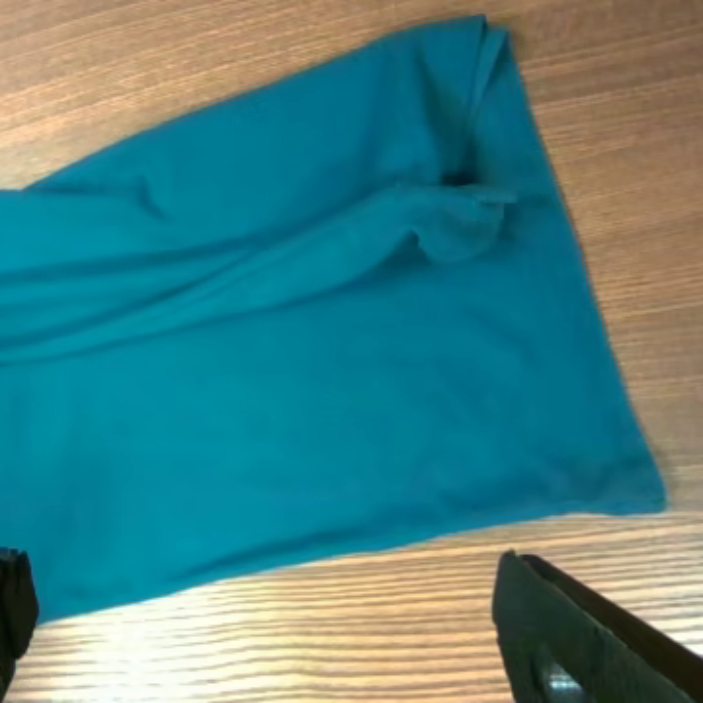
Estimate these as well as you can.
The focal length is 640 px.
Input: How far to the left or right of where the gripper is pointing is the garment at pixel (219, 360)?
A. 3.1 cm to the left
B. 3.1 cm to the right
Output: A
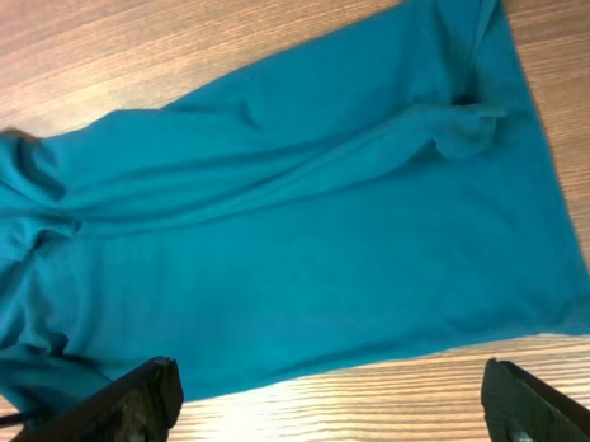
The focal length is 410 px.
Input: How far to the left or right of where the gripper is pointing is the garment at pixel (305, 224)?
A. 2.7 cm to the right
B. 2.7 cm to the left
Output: B
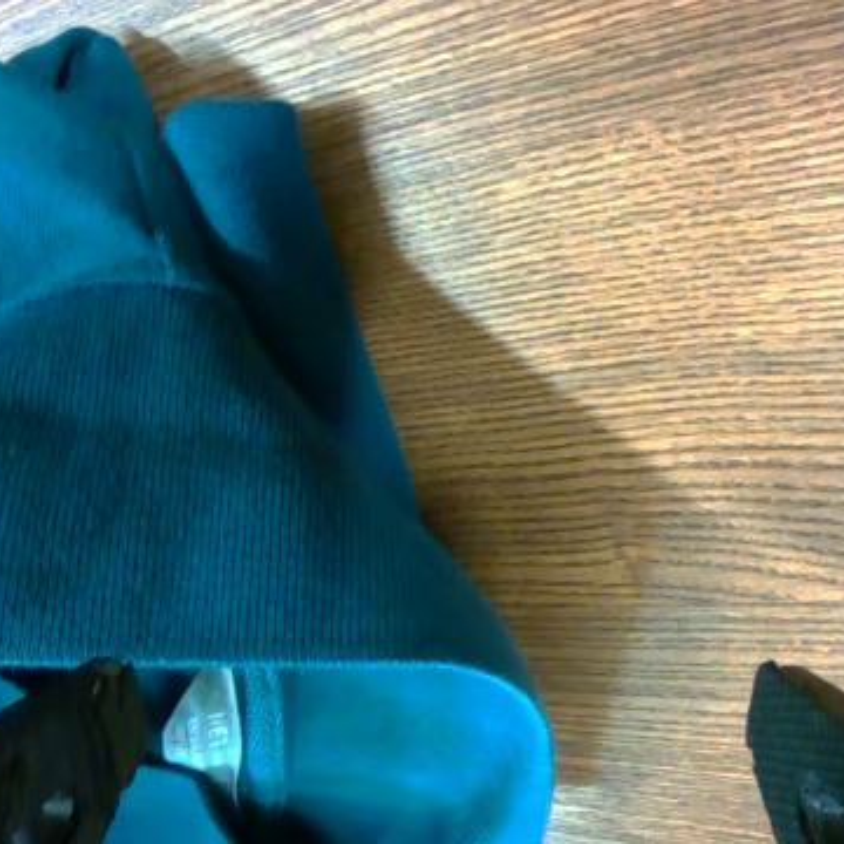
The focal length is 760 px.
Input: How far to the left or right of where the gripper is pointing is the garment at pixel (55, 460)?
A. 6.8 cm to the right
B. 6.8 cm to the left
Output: B
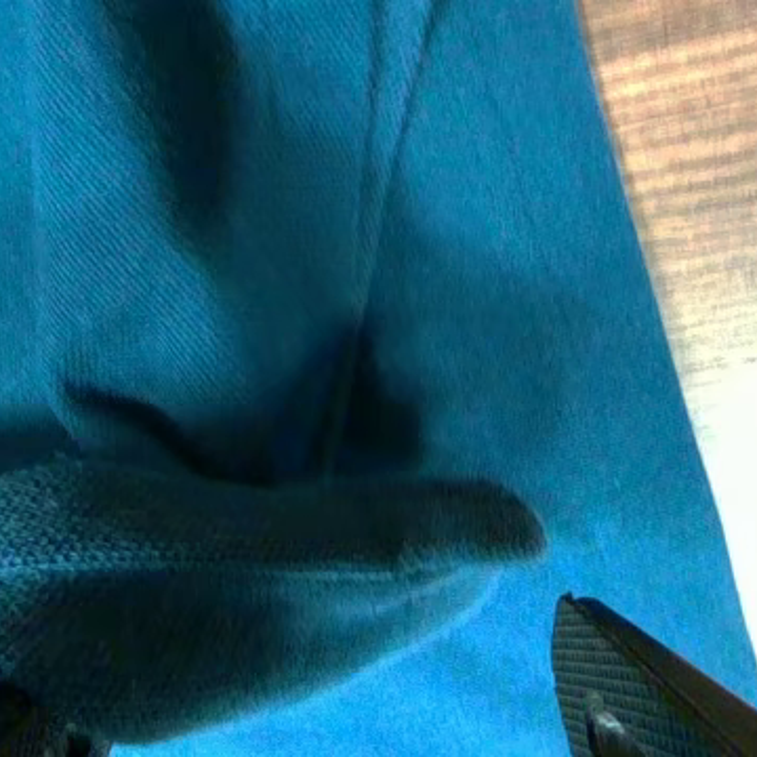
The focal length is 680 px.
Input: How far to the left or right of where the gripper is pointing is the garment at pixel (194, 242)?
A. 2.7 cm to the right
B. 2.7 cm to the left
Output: B
